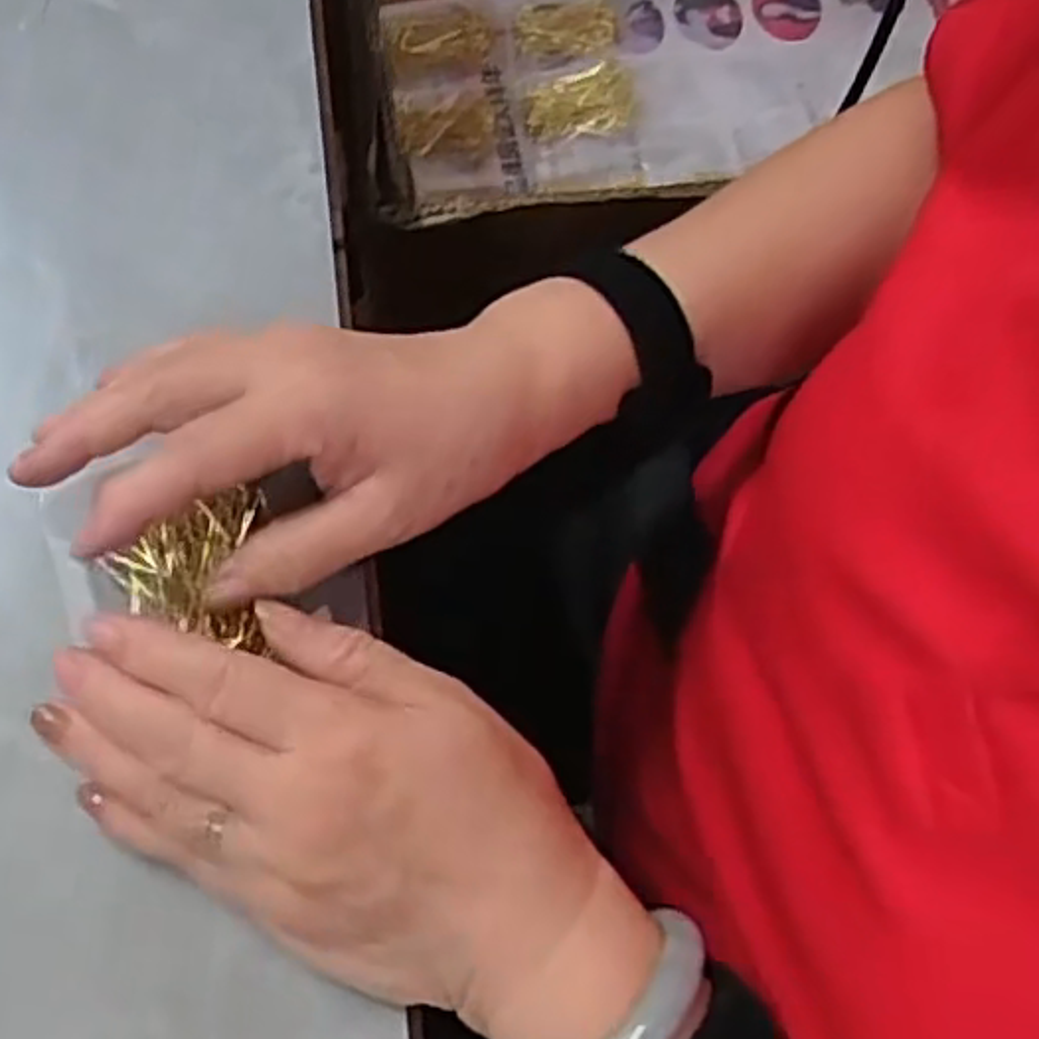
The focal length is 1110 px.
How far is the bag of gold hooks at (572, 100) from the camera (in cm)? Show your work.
Edge pixels: (522, 100), (637, 100)
Physical span ≈ 7.8 cm
Span in pixels = 637 - 522 = 115 px
Distance from the camera = focal length * physical span / span in pixels = 1110 * 7.8 / 115 = 75.3 cm
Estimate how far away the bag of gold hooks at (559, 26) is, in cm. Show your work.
Edge pixels: (512, 34), (618, 26)
Physical span ≈ 7.5 cm
Span in pixels = sqrt((618 - 512)^2 + (34 - 26)^2) = 106 px
Distance from the camera = focal length * physical span / span in pixels = 1110 * 7.5 / 106 = 78.5 cm
